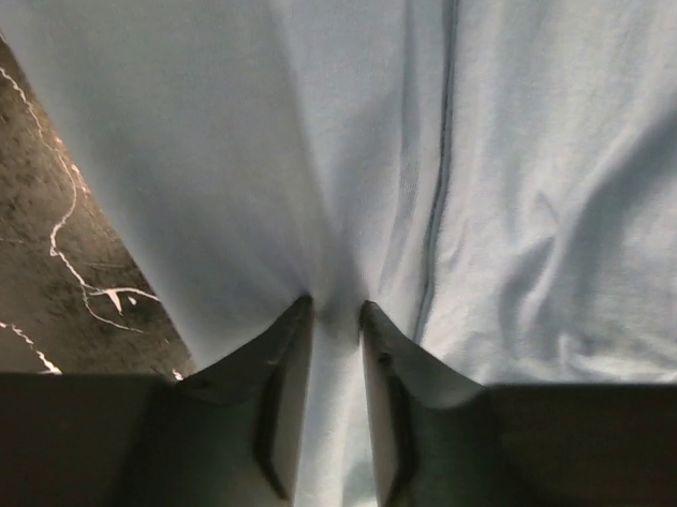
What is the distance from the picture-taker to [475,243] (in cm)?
14.7

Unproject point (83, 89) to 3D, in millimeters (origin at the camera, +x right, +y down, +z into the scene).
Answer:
(-60, -38, 97)

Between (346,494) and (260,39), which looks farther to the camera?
(346,494)

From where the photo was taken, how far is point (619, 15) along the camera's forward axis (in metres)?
0.117

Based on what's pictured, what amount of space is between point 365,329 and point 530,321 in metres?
0.081

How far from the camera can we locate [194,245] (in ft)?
0.413

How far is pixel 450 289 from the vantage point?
15.3 centimetres

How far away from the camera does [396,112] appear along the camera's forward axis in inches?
4.62

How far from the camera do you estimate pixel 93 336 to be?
13.2 cm

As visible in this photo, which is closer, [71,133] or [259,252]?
[71,133]

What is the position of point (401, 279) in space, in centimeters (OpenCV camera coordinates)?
(2.2, 0.9, 14.7)

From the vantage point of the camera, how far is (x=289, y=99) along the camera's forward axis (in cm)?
10.9

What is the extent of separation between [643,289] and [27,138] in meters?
0.206

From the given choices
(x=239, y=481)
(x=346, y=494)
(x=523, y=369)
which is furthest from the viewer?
(x=346, y=494)

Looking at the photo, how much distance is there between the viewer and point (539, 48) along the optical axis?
0.118 meters

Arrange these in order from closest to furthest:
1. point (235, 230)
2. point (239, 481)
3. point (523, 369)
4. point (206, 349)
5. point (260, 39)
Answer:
point (239, 481)
point (260, 39)
point (235, 230)
point (206, 349)
point (523, 369)

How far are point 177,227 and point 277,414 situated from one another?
0.223 ft

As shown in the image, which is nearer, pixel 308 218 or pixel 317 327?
pixel 308 218

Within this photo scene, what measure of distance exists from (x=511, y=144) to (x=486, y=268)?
4.6 centimetres

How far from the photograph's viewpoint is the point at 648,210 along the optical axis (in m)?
0.148

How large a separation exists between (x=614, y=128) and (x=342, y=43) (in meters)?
0.095

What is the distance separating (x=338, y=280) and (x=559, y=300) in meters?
0.091

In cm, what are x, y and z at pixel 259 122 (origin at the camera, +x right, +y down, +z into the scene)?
(-2.1, -3.5, 11.1)
